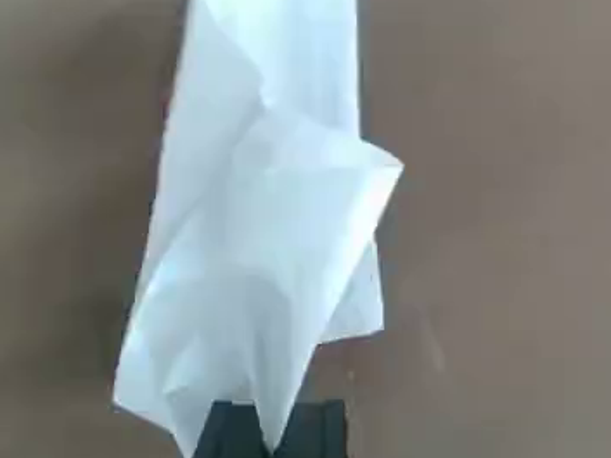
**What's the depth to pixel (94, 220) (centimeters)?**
About 19.1 centimeters from the camera.

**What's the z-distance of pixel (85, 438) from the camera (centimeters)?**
21.7 centimeters.

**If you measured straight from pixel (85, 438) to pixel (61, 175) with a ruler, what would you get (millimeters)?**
roughly 89 millimeters

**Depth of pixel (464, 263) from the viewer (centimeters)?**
Around 22.2 centimeters.

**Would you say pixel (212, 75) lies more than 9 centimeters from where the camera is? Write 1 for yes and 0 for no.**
1

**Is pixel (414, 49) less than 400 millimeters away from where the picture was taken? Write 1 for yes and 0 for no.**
1

